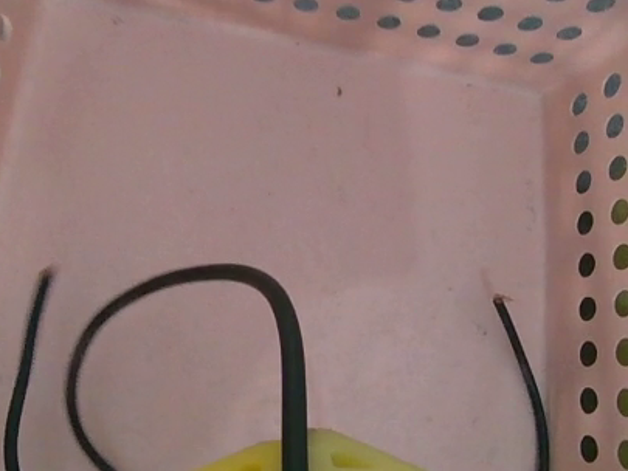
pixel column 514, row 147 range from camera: 23.1 centimeters.
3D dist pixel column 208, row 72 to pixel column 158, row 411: 11.2 centimeters.
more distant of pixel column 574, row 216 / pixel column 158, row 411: Pixel column 574, row 216.
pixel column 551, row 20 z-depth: 19.9 centimeters.
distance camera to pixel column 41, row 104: 19.1 centimeters.
